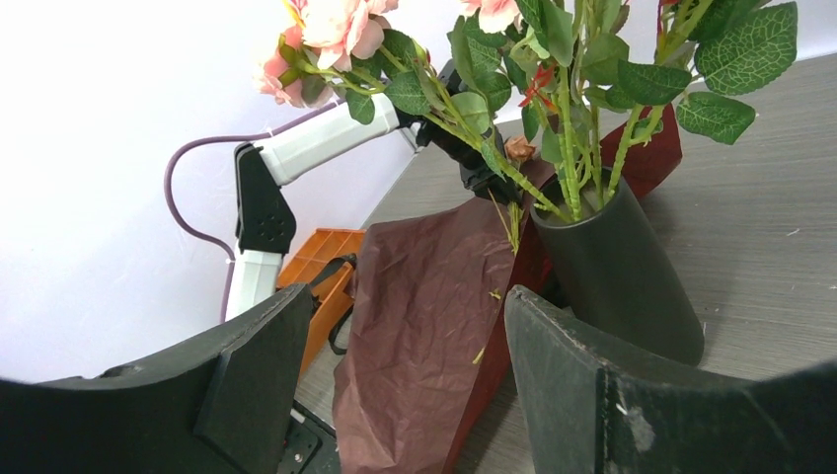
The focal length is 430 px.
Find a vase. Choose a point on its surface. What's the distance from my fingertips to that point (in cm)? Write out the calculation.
Where the fingertips would meet: pixel (405, 294), depth ~ 14.9 cm
Vase: pixel (626, 295), depth ~ 32.7 cm
Ahead = object depth - fingertip depth = 32.7 - 14.9 = 17.8 cm
Right of the fingertips ~ 16.7 cm
Down from the fingertips ~ 2.3 cm
Distance = sqrt(ahead**2 + right**2 + down**2) = sqrt(17.8**2 + 16.7**2 + 2.3**2) = 24.5 cm
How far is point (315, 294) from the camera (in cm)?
77.8
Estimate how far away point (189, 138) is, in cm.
83.8
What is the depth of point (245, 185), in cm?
49.4
